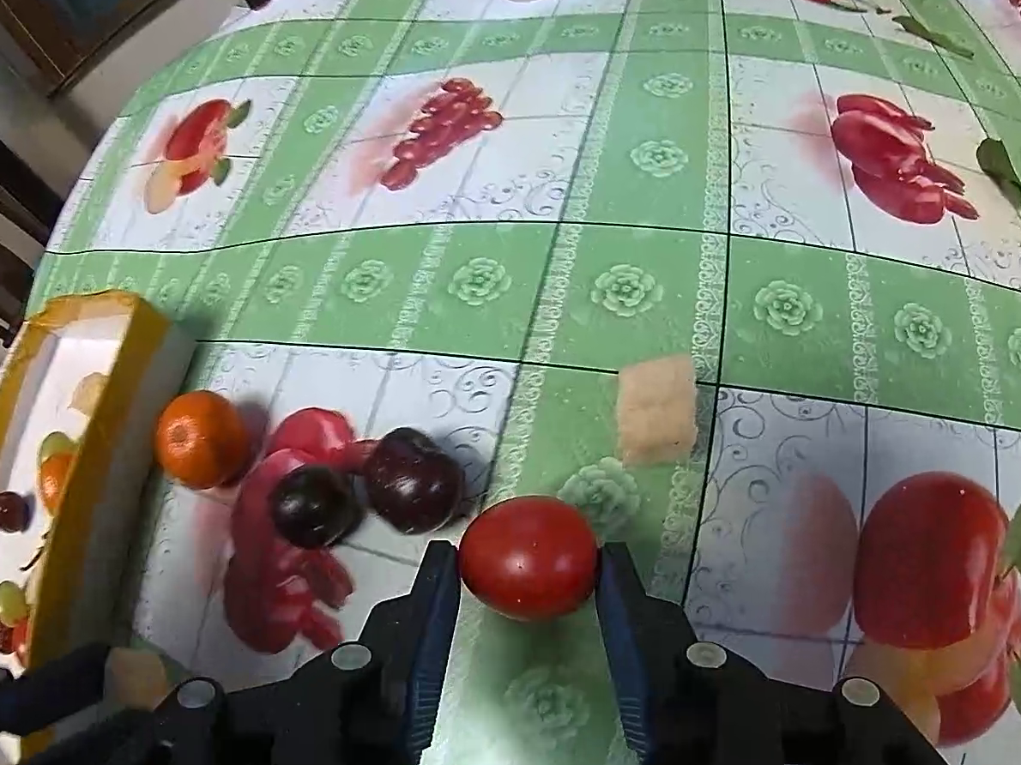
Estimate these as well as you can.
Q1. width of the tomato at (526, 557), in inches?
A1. around 1.2 inches

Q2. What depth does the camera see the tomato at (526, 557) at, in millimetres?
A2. around 111 millimetres

